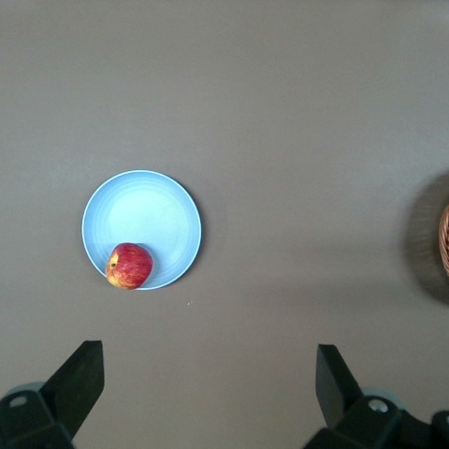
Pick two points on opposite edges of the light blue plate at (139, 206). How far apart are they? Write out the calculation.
True size ~ 20.1 cm
Edge pixels: (87, 205), (198, 251)
Apparent size = sqrt((198 - 87)**2 + (251 - 205)**2) = 120 px
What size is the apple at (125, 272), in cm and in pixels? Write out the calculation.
True size ~ 7.2 cm
Edge pixels: (118, 287), (139, 246)
Apparent size = sqrt((139 - 118)**2 + (287 - 246)**2) = 46 px
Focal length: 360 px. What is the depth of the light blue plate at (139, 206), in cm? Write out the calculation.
Depth = focal length * true size / apparent size = 360 * 20.1 / 120 = 60.3 cm
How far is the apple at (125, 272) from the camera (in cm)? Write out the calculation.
Depth = focal length * true size / apparent size = 360 * 7.2 / 46 = 56.3 cm
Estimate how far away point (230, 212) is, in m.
0.620
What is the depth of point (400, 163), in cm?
61.1
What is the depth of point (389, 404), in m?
0.104
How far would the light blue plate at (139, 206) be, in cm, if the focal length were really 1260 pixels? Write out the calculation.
Depth = focal length * true size / apparent size = 1260 * 20.1 / 120 = 211.1 cm
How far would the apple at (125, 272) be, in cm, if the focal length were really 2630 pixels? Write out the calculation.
Depth = focal length * true size / apparent size = 2630 * 7.2 / 46 = 411.7 cm
